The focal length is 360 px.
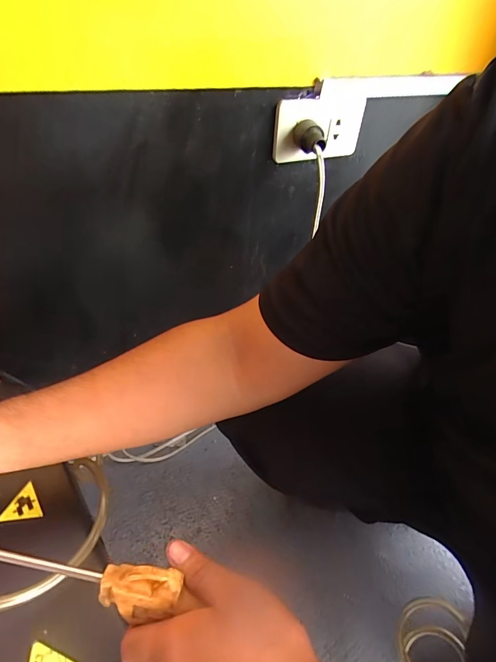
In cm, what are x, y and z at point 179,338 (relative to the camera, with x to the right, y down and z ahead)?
(-6.2, 0.7, 32.7)

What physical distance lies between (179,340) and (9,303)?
318 mm

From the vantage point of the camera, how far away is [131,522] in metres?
0.636

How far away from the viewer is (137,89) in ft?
1.209

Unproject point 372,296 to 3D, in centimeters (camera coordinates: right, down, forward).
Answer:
(8.6, -2.4, 25.1)

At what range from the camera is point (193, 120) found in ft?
1.353

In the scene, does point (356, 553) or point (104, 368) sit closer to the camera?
point (104, 368)

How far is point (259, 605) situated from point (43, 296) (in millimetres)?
463

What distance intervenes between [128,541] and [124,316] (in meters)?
0.378

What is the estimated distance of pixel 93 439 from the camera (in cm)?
31.3

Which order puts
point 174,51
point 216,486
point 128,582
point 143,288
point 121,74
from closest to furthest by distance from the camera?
point 128,582
point 174,51
point 121,74
point 143,288
point 216,486

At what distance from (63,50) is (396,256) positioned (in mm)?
315

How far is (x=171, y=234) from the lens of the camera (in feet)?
1.681

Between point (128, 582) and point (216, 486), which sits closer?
point (128, 582)

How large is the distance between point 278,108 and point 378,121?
0.445 ft

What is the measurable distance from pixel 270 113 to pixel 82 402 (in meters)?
0.381

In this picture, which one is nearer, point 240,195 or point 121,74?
point 121,74

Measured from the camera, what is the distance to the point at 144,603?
24.2 cm

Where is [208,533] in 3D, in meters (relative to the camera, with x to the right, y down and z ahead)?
(-0.069, 0.353, 0.638)

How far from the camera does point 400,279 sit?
0.789 feet

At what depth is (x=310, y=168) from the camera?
0.497 m

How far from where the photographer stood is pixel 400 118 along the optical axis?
1.529ft

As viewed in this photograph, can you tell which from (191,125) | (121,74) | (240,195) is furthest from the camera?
(240,195)
